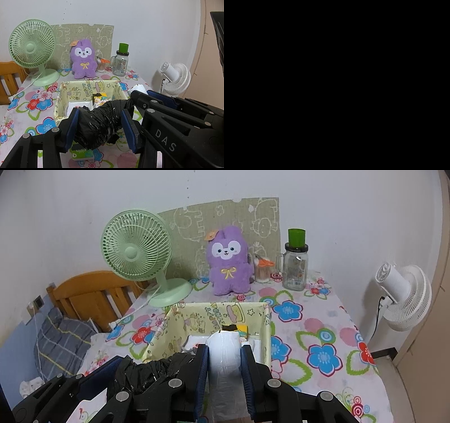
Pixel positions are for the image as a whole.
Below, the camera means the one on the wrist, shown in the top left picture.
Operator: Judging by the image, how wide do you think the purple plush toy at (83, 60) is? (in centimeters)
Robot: 12.8
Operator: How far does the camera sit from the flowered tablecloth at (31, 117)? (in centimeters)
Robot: 29.8
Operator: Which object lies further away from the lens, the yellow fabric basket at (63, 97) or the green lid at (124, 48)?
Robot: green lid
